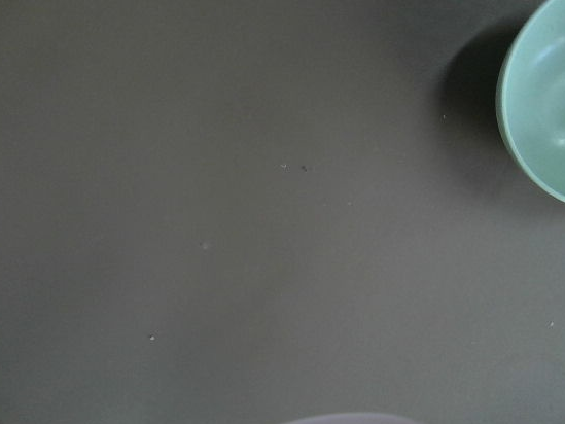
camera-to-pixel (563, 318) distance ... 0.336 metres
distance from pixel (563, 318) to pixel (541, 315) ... 0.016 metres
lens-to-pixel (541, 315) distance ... 0.338 metres
